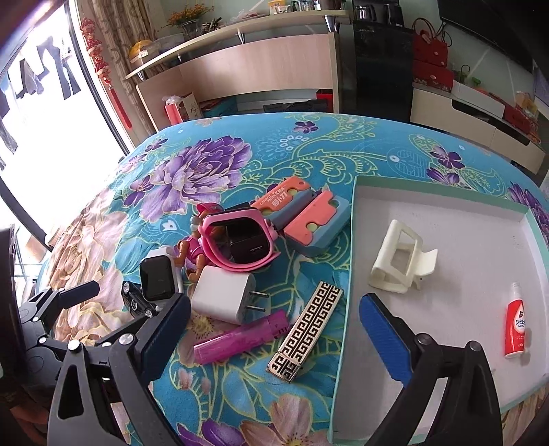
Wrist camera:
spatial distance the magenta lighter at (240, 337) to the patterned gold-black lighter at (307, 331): 5.1 centimetres
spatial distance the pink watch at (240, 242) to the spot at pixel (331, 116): 31.6 centimetres
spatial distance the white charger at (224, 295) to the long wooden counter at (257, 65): 150.9 centimetres
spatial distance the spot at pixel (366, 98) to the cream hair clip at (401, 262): 118.8 centimetres
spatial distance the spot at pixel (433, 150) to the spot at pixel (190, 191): 38.6 centimetres
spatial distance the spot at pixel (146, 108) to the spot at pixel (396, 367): 166.5 centimetres
